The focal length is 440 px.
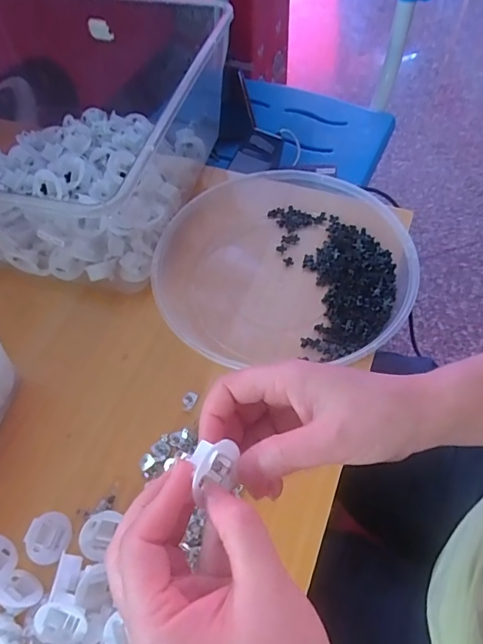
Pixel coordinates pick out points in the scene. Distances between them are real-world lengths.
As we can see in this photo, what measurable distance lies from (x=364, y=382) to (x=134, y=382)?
9.19 inches

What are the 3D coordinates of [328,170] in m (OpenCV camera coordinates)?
(0.121, -0.210, 0.614)

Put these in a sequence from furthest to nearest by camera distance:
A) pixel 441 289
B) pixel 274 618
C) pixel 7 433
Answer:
pixel 441 289 → pixel 7 433 → pixel 274 618

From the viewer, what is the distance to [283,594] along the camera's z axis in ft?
0.594

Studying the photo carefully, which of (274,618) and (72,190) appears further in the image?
(72,190)

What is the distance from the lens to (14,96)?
2.555 feet

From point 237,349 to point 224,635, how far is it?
25.1 centimetres

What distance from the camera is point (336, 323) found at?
1.321 feet

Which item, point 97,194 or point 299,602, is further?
point 97,194

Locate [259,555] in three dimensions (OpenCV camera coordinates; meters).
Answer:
(0.008, 0.098, 0.186)

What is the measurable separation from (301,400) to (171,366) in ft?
0.602

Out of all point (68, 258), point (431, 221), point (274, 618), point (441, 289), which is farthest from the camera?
point (431, 221)

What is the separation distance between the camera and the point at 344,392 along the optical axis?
22.9cm

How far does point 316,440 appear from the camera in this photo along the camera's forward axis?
21.9cm

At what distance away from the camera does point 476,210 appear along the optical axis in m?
1.316

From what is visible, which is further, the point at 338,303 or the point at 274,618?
the point at 338,303

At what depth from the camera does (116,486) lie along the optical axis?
347mm

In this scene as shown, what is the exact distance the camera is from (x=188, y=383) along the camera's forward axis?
38.6cm

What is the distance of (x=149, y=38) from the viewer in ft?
2.073

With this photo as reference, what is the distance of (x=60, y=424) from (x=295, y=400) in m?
0.256

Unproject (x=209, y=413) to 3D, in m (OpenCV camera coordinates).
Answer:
(-0.017, 0.049, 0.239)

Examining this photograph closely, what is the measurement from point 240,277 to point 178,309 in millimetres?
77

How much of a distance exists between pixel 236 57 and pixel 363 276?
1204mm
